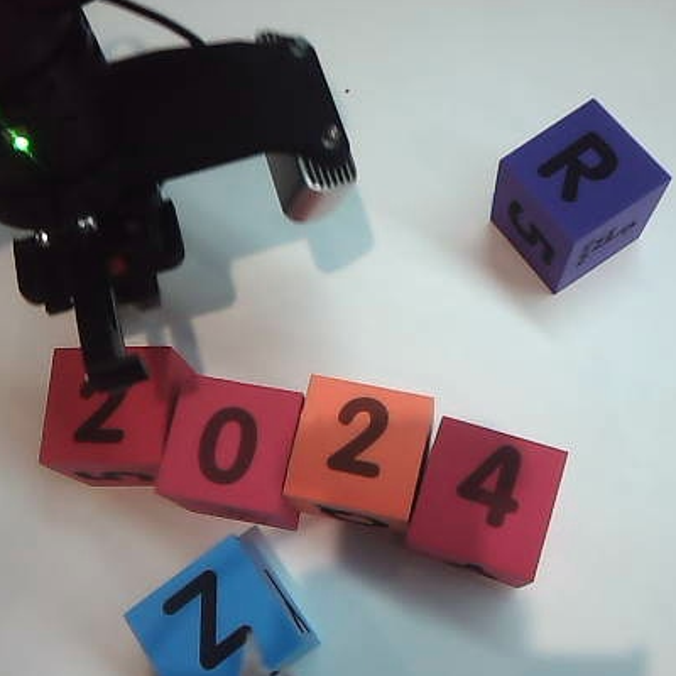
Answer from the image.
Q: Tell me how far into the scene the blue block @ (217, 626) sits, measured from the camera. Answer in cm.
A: 28.5 centimetres
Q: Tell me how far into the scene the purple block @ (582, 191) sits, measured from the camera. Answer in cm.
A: 32.1 centimetres
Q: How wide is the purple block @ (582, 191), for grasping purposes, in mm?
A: 69 millimetres
